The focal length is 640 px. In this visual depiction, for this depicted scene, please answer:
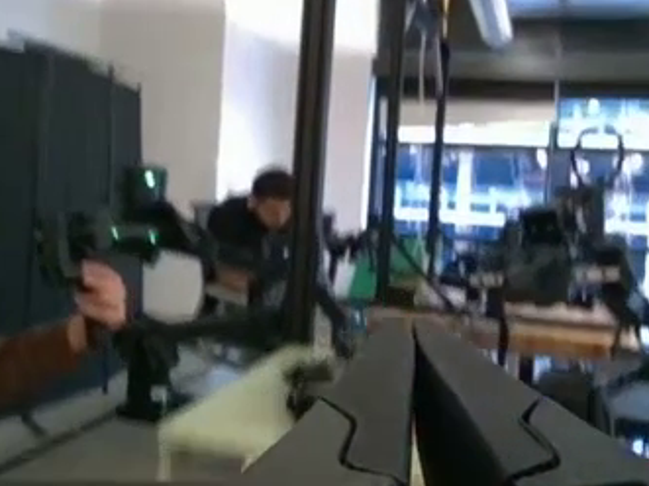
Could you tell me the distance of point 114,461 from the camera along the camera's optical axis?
285.7cm

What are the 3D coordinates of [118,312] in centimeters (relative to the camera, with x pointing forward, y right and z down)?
(84.9, -26.7, 9.1)

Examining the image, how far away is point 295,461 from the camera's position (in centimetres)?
6.1

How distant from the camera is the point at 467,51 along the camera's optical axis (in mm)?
4557

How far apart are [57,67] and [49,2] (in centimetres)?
44.3

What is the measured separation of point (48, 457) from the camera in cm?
290.2

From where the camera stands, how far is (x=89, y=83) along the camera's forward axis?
3.589m

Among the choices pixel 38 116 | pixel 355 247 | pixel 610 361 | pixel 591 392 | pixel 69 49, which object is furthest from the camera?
pixel 69 49

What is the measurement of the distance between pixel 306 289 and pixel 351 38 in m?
3.630

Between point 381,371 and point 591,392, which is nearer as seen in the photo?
point 381,371

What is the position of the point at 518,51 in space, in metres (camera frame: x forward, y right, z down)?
(4.482, 1.396, -1.371)

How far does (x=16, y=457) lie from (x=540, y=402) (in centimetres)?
330.2

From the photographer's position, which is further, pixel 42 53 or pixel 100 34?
pixel 100 34

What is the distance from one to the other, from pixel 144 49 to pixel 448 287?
9.013 feet

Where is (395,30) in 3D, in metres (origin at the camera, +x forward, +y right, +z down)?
(4.280, 0.483, -1.438)

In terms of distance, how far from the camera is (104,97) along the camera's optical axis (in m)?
3.705

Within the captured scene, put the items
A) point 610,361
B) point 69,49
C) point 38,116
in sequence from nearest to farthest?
point 610,361 → point 38,116 → point 69,49

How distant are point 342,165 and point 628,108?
2.057 meters

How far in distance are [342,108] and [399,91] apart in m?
0.429

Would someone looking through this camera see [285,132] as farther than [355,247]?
Yes

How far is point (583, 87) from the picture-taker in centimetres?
438.6

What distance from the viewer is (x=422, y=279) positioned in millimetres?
2130

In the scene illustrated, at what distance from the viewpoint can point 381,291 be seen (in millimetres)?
2089
